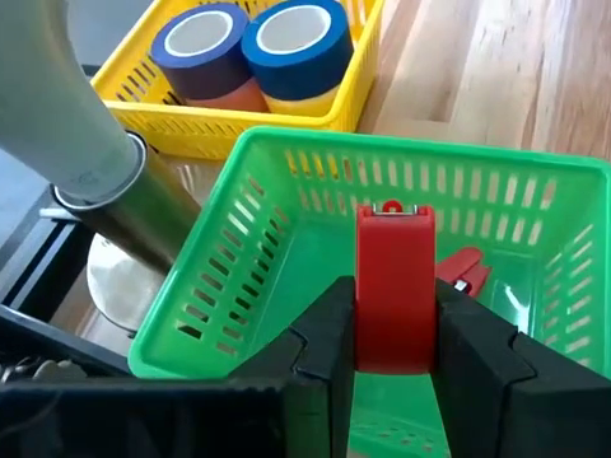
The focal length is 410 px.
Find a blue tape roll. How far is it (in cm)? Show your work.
Pixel: (297, 42)
Edge pixels: (253, 71), (348, 26)
Apparent size = √((348 − 253)² + (71 − 26)²) = 105 px
Real size ≈ 5.8 cm
Depth = focal length × real size / apparent size = 410 × 5.8 / 105 = 22.6 cm
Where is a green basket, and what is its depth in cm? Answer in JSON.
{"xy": [526, 205], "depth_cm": 17.4}
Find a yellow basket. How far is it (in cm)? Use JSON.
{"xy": [192, 132], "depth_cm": 22.7}
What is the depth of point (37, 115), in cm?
12.2
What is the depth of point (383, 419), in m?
0.17
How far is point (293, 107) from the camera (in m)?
0.24
